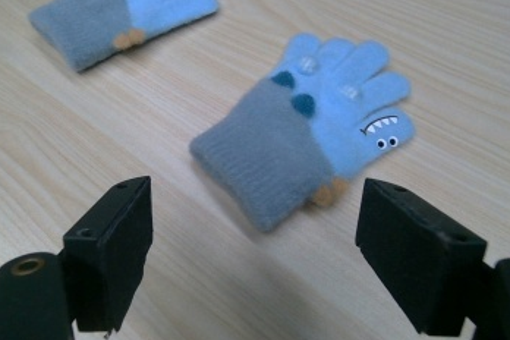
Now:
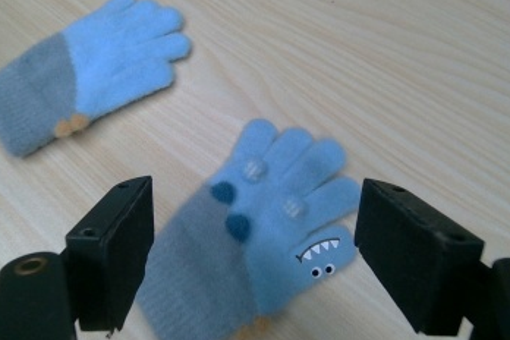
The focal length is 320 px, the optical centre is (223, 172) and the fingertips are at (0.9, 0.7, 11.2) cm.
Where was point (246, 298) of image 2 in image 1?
[322, 161]
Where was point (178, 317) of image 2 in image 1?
[260, 175]
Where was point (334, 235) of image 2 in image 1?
[392, 113]
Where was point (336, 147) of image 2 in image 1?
[379, 48]
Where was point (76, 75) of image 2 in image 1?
[128, 2]
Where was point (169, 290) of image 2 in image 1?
[247, 155]
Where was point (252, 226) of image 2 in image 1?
[316, 105]
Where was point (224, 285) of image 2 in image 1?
[298, 152]
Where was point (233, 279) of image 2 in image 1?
[306, 147]
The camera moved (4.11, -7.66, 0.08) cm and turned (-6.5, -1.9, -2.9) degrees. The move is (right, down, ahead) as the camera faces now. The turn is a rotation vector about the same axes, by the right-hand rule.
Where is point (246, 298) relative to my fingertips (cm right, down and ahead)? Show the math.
Same point in image 1: (322, 161)
Lens distortion: small
Without the rotation = (322, 161) rotated by (6.5, 1.9, 2.9) degrees = (336, 129)
Parallax in y = 129 - 298 = -169 px
Pixels from centre = 129 - 172 = -43 px
Depth = (focal length × move down - pixels from centre × move ahead) / parallax = (320 × (-7.66) - (-43) × 0.08) / (-169) = (-2451.2 - (-3.44)) / (-169) = -2447.76 / (-169) = 14.5 cm
Right of the camera = (x - centre x) × depth / focal length = (246 - 223) × 14.5 / 320 = 1.0 cm
Down from the camera = (y - centre y) × depth / focal length = (298 - 172) × 14.5 / 320 = 5.7 cm
From the fingertips = (right, down, depth) - fingertips = (1.0, 5.7, 14.5) - (0.9, 0.7, 11.2) = (0.1, 5.0, 3.3) cm
Would closing now pinch that exact spot? no
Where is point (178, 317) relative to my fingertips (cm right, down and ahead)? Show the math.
Same point in image 1: (260, 175)
Lens distortion: small
Without the rotation = (260, 175) rotated by (6.5, 1.9, 2.9) degrees = (272, 141)
Parallax in y = 141 - 317 = -176 px
Pixels from centre = 141 - 172 = -31 px
Depth = (focal length × move down - pixels from centre × move ahead) / parallax = (320 × (-7.66) - (-31) × 0.08) / (-176) = (-2451.2 - (-2.48)) / (-176) = -2448.72 / (-176) = 13.9 cm
Right of the camera = (x - centre x) × depth / focal length = (178 - 223) × 13.9 / 320 = -2.0 cm
Down from the camera = (y - centre y) × depth / focal length = (317 - 172) × 13.9 / 320 = 6.3 cm
From the fingertips = (right, down, depth) - fingertips = (-2.0, 6.3, 13.9) - (0.9, 0.7, 11.2) = (-2.9, 5.6, 2.7) cm
Would closing now pinch that exact spot? no
